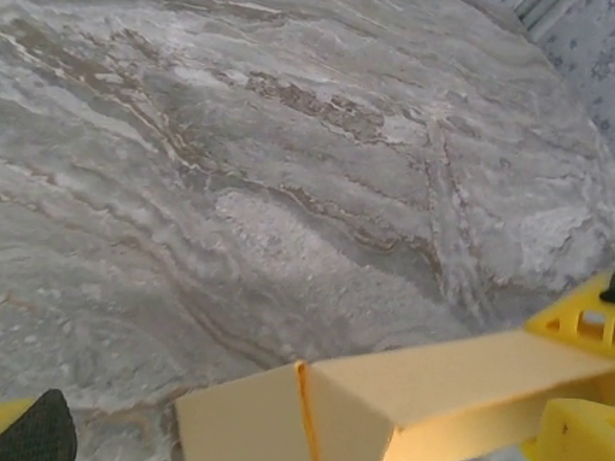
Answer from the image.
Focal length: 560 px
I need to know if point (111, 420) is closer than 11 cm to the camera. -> no
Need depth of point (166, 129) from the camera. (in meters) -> 0.334 m
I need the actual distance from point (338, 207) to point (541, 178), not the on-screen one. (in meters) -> 0.265 m
